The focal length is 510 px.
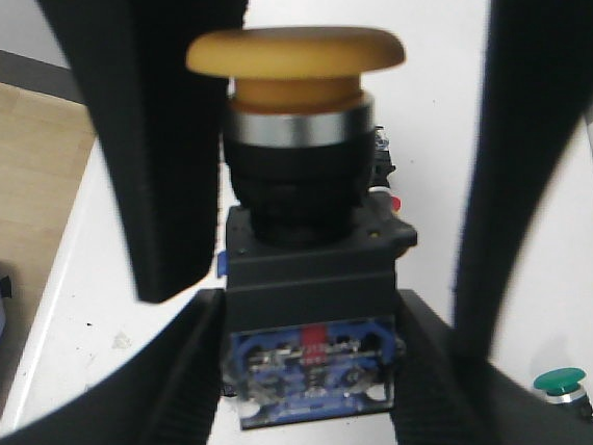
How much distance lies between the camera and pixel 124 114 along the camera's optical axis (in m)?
0.091

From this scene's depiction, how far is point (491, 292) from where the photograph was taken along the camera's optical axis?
0.304 ft

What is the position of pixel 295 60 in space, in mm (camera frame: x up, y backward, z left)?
(27, -85, 0)

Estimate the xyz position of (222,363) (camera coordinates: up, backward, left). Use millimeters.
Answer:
(-28, -104, 15)

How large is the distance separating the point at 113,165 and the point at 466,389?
71 millimetres

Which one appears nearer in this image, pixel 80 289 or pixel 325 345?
pixel 325 345

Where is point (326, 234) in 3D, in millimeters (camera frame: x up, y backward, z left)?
(-2, -101, -6)

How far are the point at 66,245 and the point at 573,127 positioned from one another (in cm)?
32.6

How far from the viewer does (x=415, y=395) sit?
0.294ft

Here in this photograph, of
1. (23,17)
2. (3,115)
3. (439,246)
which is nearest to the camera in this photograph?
(439,246)

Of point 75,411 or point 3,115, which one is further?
point 3,115

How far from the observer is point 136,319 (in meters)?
0.336

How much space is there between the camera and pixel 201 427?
9.5 centimetres

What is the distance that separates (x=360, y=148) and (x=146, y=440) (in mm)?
61

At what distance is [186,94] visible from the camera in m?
0.096

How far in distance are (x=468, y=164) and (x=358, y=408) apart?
15.54 inches

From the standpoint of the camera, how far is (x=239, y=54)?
0.283 feet

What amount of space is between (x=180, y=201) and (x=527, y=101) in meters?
0.065

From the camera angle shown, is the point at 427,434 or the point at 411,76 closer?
the point at 427,434

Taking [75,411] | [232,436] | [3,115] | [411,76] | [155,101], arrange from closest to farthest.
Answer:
1. [75,411]
2. [155,101]
3. [232,436]
4. [411,76]
5. [3,115]

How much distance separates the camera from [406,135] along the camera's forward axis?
455mm

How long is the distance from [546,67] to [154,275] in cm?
7.9

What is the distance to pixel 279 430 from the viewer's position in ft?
1.112
